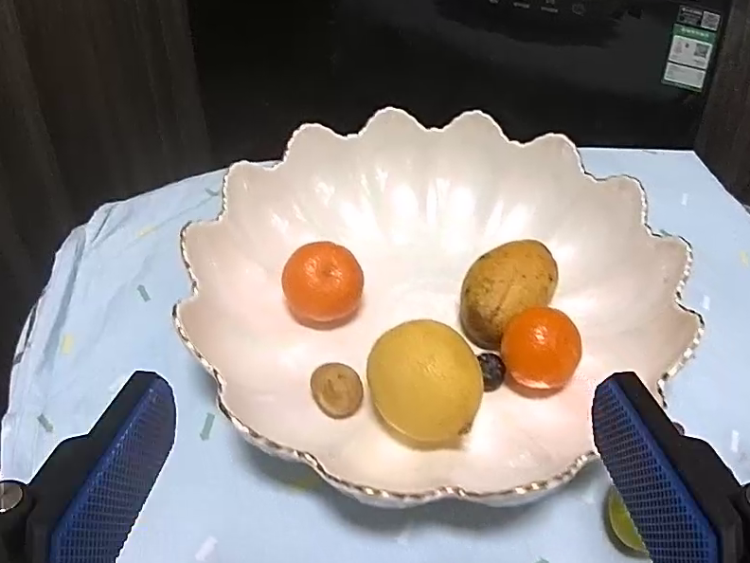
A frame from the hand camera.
Where is the small brown fruit at (336, 389) vertically in the frame compared to the mango at (507, 292), up or down? Format: JSON Answer: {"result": "down"}
For the mango at (507, 292) to end up horizontally centred in the image, which way sideways does it need to move? Format: JSON Answer: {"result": "left"}
To get to the small brown fruit at (336, 389), which way along the depth axis does the white scalloped bowl at (438, 192) move, closer to the camera or farther from it? Format: JSON Answer: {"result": "closer"}
Quick one: in the image, is the small brown fruit at (336, 389) right of the mango at (507, 292) or left of it? Format: JSON Answer: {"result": "left"}
Does the lemon at (424, 384) need to move down or up in the image so that it reaches the dark oven at (457, 22)? Format: JSON Answer: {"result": "up"}
Quick check: is the lemon at (424, 384) more than 0.03 m wide? Format: JSON Answer: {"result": true}
can you tell me if the small brown fruit at (336, 389) is down or up from the white scalloped bowl at (438, 192) in the picture? Format: JSON Answer: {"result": "down"}
which direction does the small brown fruit at (336, 389) need to be dragged to reach the dark oven at (457, 22), right or left? Format: JSON Answer: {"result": "right"}
